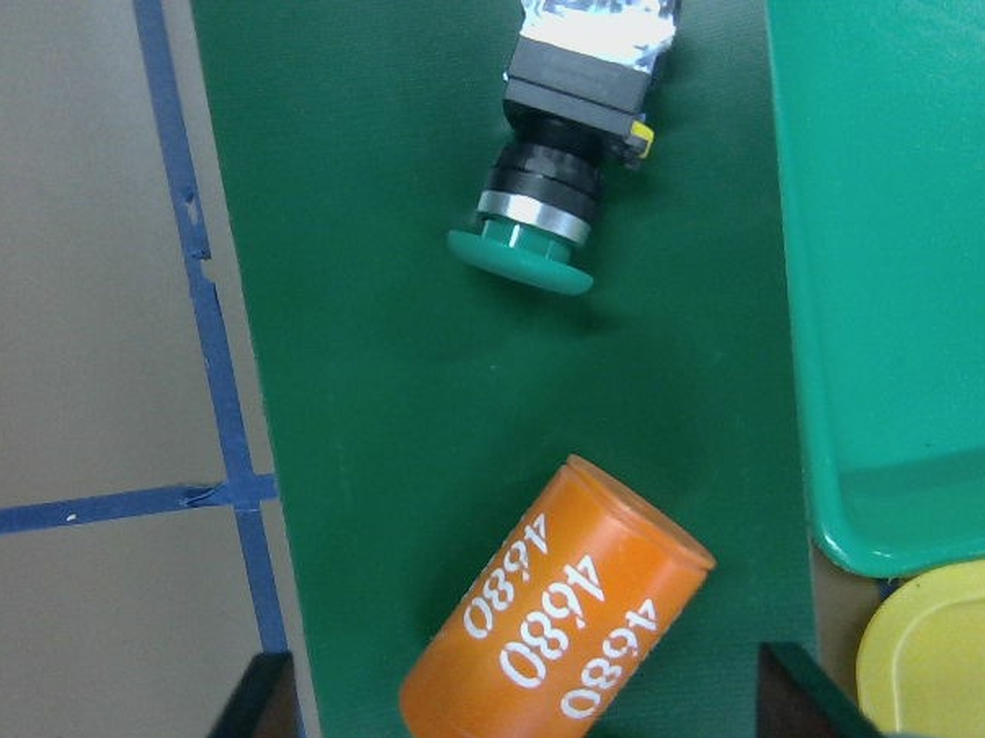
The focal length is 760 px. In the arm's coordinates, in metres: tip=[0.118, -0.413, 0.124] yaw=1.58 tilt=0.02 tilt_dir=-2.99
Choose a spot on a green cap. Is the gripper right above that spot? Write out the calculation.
Green cap: at (525, 253)
Spot straight below the gripper: (517, 638)
Gap right in the image ≈ 0.005 m
Gap up in the image ≈ 0.088 m
Image right, in the arm's axes = (cos(yaw), sin(yaw)) = (cos(1.58), sin(1.58)) = (-0.009, 1.000)
Image up, in the arm's axes = (-sin(yaw), cos(yaw)) = (-1.000, -0.009)
Move = gap right * image right + gap up * image up = 0.005 * (-0.009, 1.000) + 0.088 * (-1.000, -0.009) = (-0.088, 0.004) m
New position = tip + move = (0.118, -0.413) + (-0.088, 0.004) = (0.030, -0.409) m
Distance to move = sqrt((-0.088)^2 + 0.004^2) = 0.088 m
Lined up (within 0.02 m)? 0.088 >= 0.02, so no
